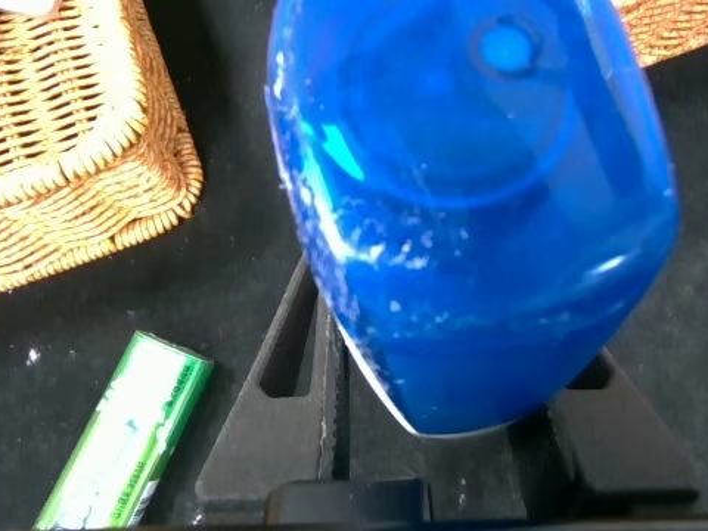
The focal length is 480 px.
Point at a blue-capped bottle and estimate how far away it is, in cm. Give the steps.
Position in the image: (472, 207)
Endpoints: (298, 234), (667, 147)
Span in the image = sqrt((667 - 298)^2 + (234 - 147)^2) = 379 px
Real span: about 4.4 cm
Distance from the camera = focal length * real span / span in the image = 480 * 4.4 / 379 = 5.6 cm
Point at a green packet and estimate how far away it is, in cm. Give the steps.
Position in the image: (126, 432)
Endpoints: (85, 425), (166, 465)
Span in the image = sqrt((166 - 85)^2 + (465 - 425)^2) = 90 px
Real span: about 3.1 cm
Distance from the camera = focal length * real span / span in the image = 480 * 3.1 / 90 = 16.5 cm
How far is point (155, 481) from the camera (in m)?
0.17
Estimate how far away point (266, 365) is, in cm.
8.5
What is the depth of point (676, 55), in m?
0.23
